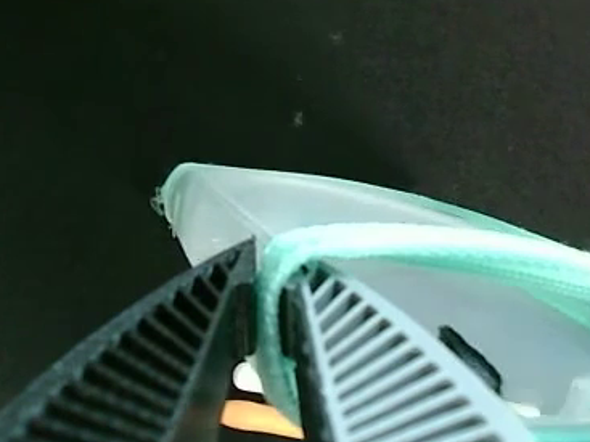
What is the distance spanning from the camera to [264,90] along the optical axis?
274 millimetres

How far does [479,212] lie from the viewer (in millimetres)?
293

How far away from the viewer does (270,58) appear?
274 mm

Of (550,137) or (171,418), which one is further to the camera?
(550,137)

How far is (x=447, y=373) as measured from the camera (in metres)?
0.096

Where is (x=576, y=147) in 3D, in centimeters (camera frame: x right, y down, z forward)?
(11.8, -3.1, 30.2)

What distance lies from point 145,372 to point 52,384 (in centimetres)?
1.2

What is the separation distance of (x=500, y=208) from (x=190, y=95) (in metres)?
0.132

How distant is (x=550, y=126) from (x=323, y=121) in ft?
0.318

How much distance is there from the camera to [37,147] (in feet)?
0.848

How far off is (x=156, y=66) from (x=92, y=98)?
2.6cm

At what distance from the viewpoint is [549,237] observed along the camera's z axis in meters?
0.300

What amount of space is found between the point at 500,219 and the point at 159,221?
5.32 inches

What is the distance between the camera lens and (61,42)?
25.8 centimetres

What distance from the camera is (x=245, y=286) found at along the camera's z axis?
12.9cm

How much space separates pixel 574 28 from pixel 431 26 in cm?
6.4

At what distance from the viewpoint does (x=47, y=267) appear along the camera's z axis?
0.856ft

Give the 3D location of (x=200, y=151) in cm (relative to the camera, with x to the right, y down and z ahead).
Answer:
(-3.5, -2.6, 27.0)

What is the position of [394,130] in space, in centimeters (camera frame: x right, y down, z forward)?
(3.9, -3.5, 28.5)

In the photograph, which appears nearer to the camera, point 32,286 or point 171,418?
point 171,418
